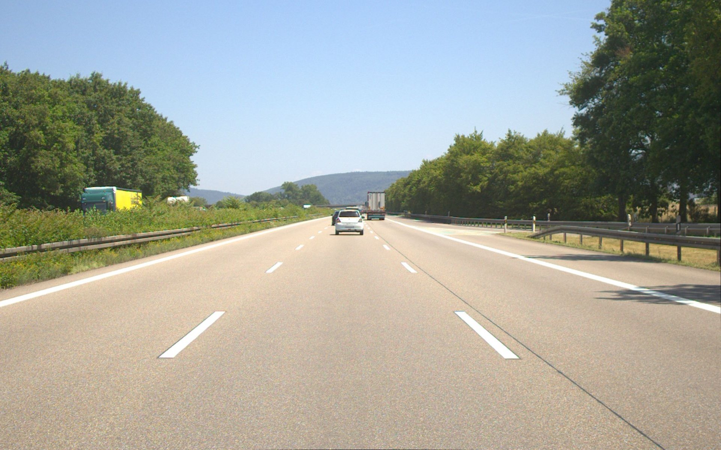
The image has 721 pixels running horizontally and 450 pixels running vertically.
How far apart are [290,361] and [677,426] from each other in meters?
4.81

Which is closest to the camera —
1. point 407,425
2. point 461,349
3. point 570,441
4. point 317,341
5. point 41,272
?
point 570,441

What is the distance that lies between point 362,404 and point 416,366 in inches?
101

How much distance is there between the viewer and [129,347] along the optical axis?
1415 cm

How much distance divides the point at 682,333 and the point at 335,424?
781 cm

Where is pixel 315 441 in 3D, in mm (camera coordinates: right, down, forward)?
(-282, 1456, 8511)

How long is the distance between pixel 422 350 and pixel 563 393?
11.5 feet

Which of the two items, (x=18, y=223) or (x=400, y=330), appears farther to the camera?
(x=18, y=223)

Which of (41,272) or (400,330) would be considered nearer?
(400,330)

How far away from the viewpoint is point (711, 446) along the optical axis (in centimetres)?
834

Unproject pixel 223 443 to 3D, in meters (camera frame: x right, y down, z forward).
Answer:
(-0.87, 1.45, 8.39)

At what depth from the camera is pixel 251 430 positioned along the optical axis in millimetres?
8900

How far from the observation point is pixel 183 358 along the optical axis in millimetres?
13163

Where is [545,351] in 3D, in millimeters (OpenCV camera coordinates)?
(2033, 1409, 13943)

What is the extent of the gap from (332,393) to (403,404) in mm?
778

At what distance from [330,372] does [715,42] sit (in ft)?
93.0

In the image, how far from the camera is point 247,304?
2056cm

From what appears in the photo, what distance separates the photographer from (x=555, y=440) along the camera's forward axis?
335 inches

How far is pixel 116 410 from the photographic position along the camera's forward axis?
385 inches

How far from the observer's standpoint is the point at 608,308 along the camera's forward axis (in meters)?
19.9

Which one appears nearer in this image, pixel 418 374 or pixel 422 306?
pixel 418 374

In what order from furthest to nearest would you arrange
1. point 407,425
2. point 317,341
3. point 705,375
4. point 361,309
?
point 361,309 → point 317,341 → point 705,375 → point 407,425

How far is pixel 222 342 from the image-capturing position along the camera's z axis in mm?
14761
